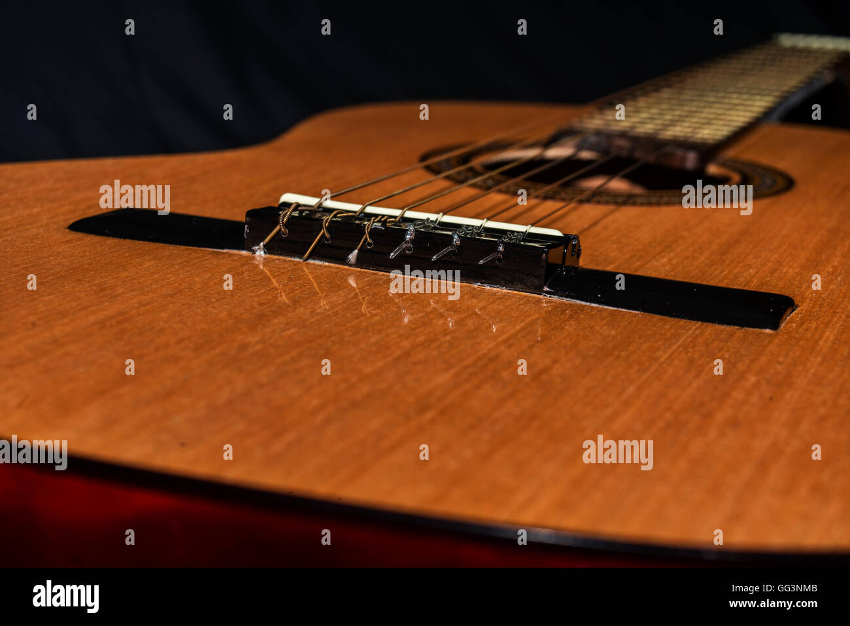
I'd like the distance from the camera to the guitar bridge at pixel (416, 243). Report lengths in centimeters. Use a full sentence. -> Along the camera's viewing axis, the guitar bridge at pixel (416, 243) is 34.7 cm out.
